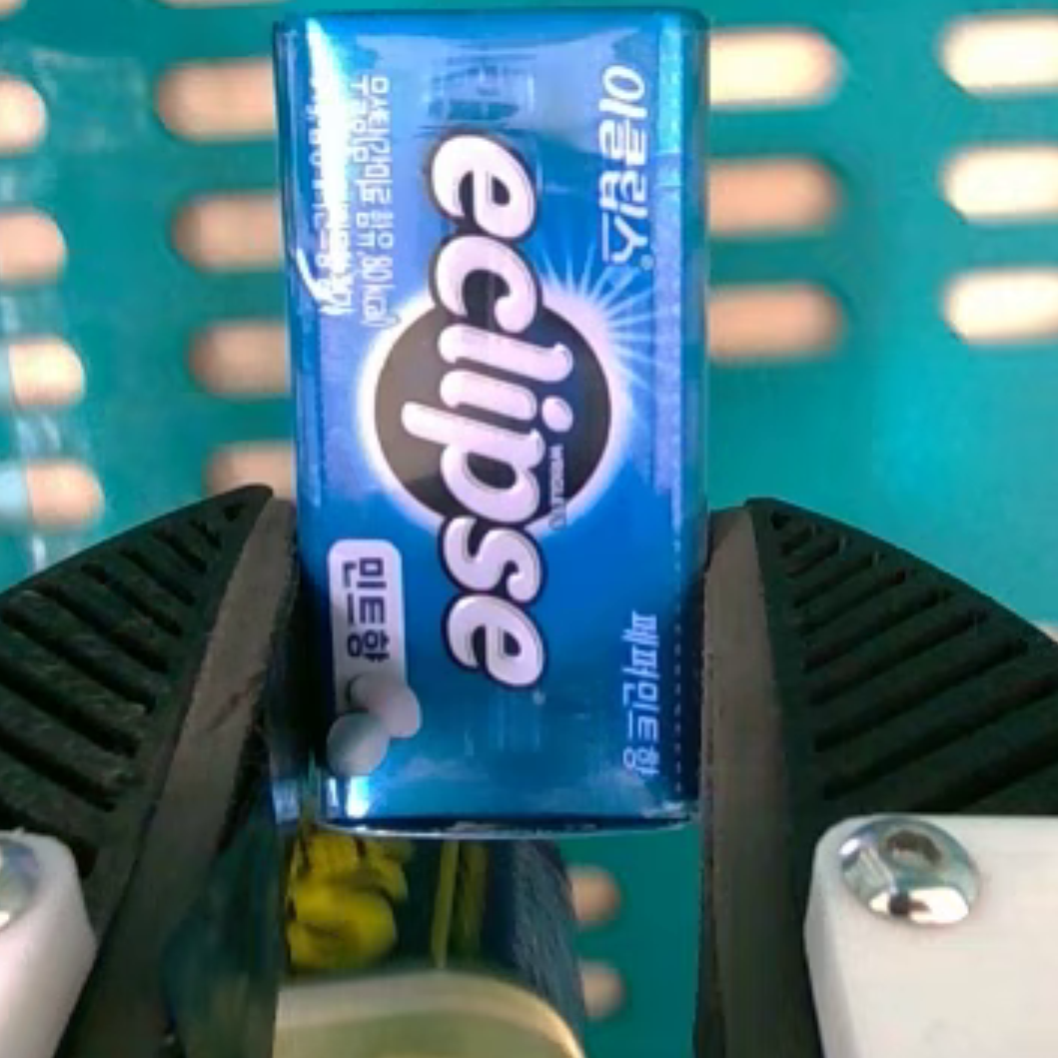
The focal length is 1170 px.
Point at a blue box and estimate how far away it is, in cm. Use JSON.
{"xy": [496, 172], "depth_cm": 10.4}
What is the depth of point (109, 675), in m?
0.09
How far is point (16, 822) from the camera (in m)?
0.08
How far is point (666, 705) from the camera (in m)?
0.11
